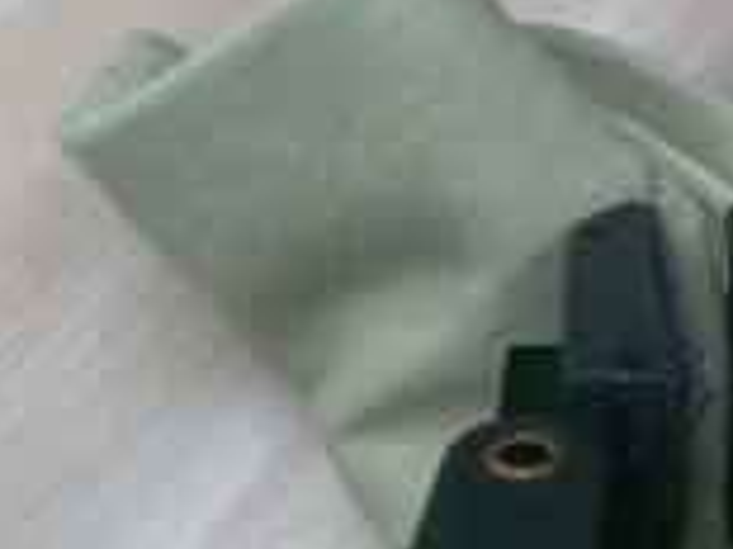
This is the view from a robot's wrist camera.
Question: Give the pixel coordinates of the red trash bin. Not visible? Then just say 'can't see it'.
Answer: can't see it

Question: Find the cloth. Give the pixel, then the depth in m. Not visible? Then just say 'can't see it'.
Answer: [319, 168], 0.094 meters

